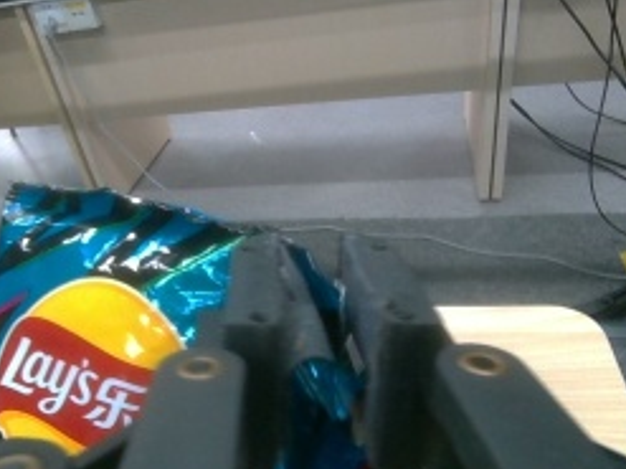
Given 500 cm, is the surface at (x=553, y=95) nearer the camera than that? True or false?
True.
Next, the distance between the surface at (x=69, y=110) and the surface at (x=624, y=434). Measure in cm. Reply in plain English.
Straight-line distance, the surface at (x=69, y=110) to the surface at (x=624, y=434): 154.9 cm.
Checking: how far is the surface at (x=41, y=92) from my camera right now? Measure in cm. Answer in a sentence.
Seen from the camera, the surface at (x=41, y=92) lies at a depth of 149.1 cm.
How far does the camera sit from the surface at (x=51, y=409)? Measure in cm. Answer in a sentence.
The estimated depth of the surface at (x=51, y=409) from the camera is 12.4 cm.
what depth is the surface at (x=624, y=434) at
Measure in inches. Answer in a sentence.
Measured from the camera, the surface at (x=624, y=434) is 11.4 in away.
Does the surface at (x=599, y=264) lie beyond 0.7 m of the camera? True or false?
True.
